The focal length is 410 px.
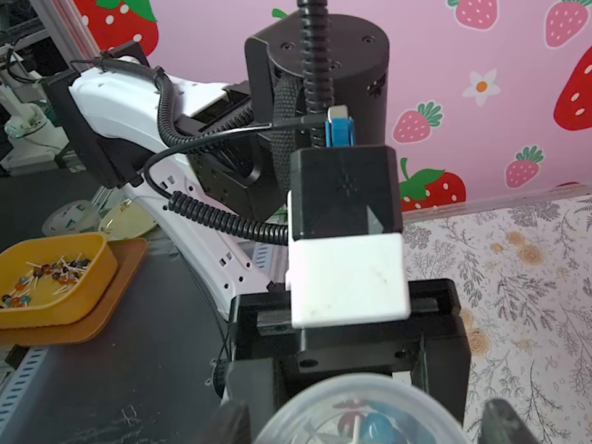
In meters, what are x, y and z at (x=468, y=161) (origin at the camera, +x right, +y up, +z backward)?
(0.335, 0.108, -0.749)

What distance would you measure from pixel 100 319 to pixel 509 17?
82.2 centimetres

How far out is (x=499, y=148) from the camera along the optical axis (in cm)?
72.3

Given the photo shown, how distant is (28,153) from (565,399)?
140.3 centimetres

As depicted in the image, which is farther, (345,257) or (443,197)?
(443,197)

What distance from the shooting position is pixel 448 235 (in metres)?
0.721

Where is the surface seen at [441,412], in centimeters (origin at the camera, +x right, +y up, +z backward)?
(3.5, -4.2, -9.6)

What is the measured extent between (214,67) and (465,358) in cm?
62.9

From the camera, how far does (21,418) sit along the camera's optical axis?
0.716 metres

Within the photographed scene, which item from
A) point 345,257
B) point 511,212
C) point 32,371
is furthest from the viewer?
point 32,371

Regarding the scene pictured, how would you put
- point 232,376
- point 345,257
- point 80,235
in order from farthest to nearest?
point 80,235 → point 232,376 → point 345,257

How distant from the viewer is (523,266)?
2.073ft

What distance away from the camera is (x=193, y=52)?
67.6cm

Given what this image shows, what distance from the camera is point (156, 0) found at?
0.632 m

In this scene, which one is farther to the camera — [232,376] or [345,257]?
[232,376]

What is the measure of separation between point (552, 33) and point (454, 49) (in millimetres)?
154

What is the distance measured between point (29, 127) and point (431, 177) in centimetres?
111.7

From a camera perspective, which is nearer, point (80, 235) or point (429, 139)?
point (429, 139)

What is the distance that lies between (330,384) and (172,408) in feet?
1.997

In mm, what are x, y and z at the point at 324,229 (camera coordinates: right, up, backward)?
(9, -2, -122)

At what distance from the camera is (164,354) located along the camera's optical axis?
2.348ft

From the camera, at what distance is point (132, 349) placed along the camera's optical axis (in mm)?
743

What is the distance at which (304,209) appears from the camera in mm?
125
